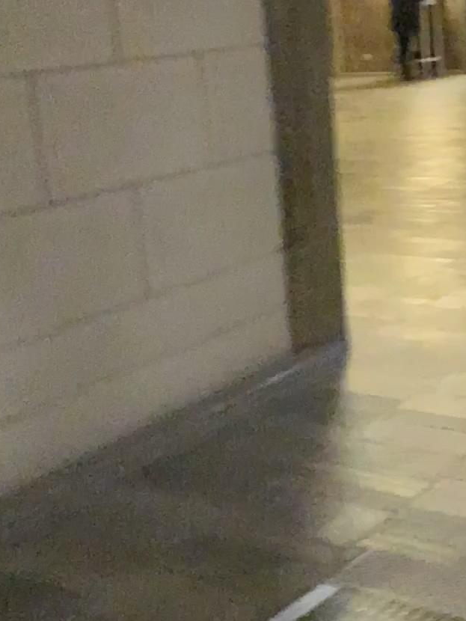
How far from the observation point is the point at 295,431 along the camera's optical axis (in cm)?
406

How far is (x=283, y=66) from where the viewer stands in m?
4.60

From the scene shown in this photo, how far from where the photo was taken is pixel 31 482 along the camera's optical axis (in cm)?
376

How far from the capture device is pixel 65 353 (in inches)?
154

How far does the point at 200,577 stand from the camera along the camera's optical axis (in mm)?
3106

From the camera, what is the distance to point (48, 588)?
123 inches

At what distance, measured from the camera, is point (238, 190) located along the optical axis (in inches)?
180

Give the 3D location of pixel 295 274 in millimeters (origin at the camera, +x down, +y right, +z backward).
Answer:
(-145, 252, -4807)

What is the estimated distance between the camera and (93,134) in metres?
3.92

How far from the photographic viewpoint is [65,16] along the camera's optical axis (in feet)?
12.4
